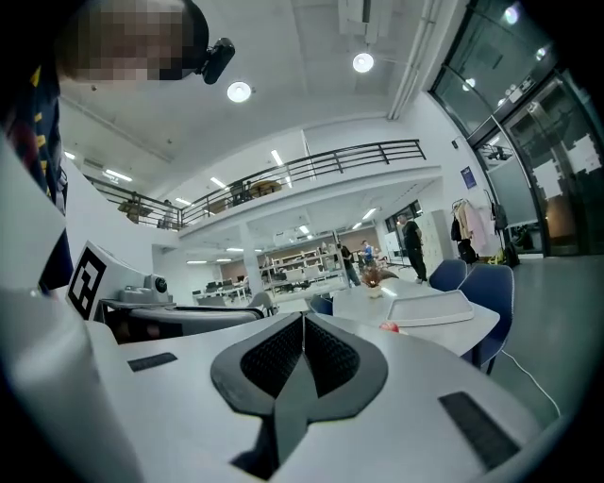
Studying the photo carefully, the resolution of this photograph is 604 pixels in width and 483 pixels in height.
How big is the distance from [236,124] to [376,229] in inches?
270.72

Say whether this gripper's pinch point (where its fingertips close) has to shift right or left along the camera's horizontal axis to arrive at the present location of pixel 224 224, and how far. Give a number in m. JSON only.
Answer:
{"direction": "left", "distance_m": 2.043}

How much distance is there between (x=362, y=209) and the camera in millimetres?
5137

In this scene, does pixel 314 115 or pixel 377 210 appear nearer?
pixel 314 115

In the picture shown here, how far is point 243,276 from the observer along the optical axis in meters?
6.800

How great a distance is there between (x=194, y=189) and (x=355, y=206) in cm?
733.6

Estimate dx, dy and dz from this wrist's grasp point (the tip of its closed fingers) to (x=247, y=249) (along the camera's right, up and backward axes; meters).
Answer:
(-1.301, -0.072, -3.141)

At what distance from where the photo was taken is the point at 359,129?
334.8cm

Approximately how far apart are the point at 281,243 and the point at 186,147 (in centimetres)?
462.9

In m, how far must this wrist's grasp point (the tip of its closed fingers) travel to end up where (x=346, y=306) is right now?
0.990

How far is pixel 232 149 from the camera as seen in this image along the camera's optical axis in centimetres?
359.5

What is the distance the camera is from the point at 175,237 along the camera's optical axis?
349.1 cm

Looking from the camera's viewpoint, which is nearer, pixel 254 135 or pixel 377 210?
pixel 254 135

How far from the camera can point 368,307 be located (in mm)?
821

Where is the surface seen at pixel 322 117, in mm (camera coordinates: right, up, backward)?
(563, 3694, -3314)

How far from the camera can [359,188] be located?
2.975 meters

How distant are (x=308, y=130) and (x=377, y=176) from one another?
2.511m

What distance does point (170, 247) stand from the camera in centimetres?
341.6

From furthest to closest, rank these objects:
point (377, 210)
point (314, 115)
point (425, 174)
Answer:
point (377, 210), point (314, 115), point (425, 174)

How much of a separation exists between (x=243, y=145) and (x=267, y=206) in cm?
226.9

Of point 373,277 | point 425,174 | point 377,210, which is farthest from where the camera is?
point 377,210

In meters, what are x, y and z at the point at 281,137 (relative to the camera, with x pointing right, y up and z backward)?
(-0.782, 3.956, -4.502)

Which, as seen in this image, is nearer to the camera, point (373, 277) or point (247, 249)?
point (373, 277)

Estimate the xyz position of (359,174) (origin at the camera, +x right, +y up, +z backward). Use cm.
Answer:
(127.1, 159.2, -291.0)

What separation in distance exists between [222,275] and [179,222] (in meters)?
4.025

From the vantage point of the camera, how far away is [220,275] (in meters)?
6.998

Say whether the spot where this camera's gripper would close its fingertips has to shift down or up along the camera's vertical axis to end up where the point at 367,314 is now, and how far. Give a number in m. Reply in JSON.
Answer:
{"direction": "down", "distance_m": 0.351}
